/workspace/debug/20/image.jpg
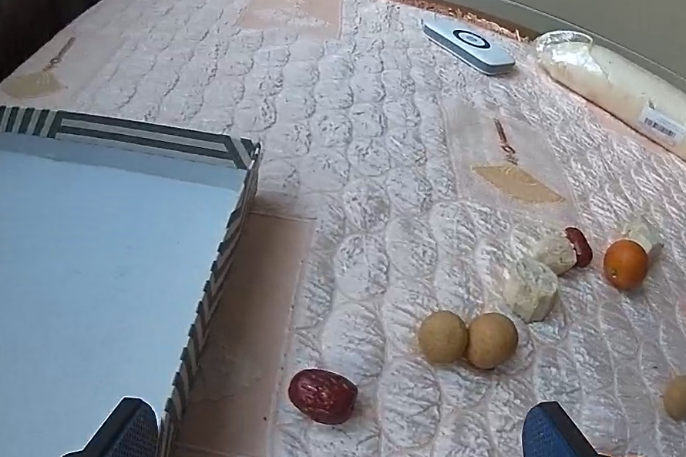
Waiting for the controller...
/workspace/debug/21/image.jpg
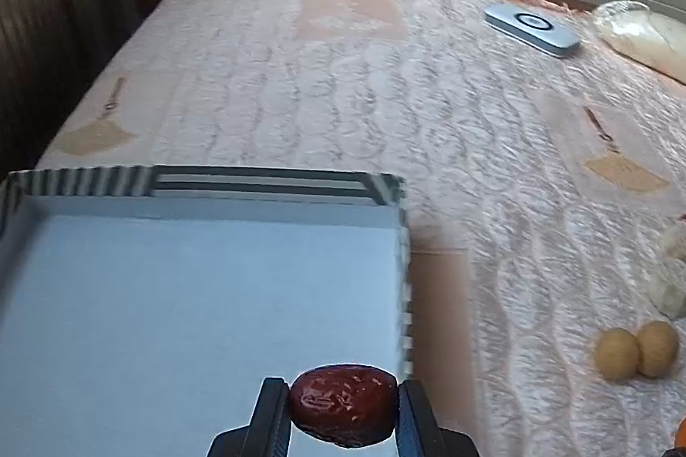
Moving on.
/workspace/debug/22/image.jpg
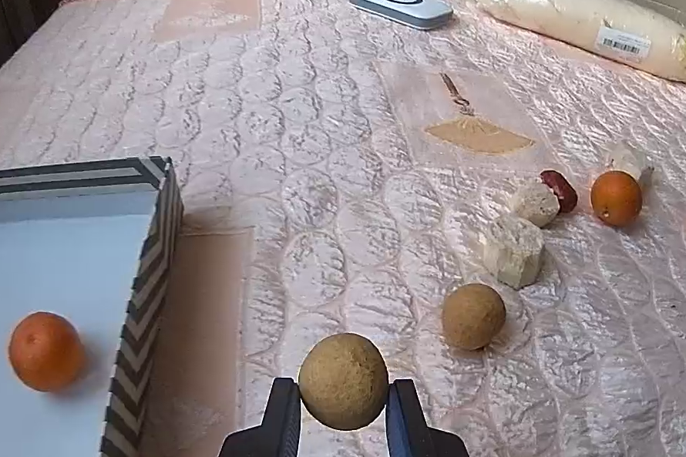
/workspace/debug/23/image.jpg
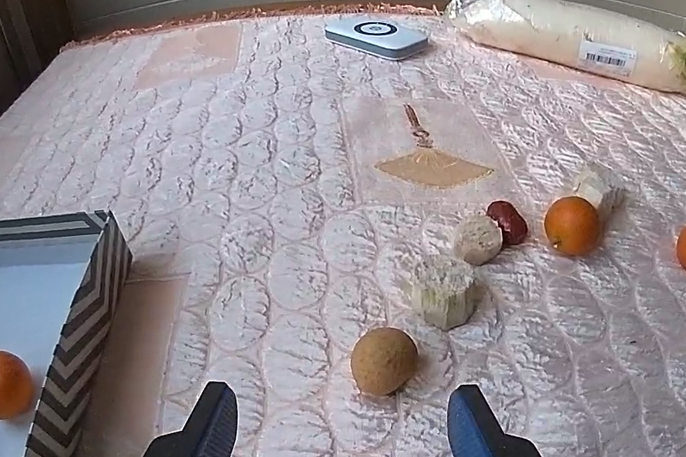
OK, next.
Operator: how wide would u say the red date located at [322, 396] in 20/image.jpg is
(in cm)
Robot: 2.8
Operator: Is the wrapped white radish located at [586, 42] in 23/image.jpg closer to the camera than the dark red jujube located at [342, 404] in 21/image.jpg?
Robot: No
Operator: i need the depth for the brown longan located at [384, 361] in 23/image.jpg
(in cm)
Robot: 18.1
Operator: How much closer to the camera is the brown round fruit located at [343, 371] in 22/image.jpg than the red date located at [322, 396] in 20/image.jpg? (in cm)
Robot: 7.4
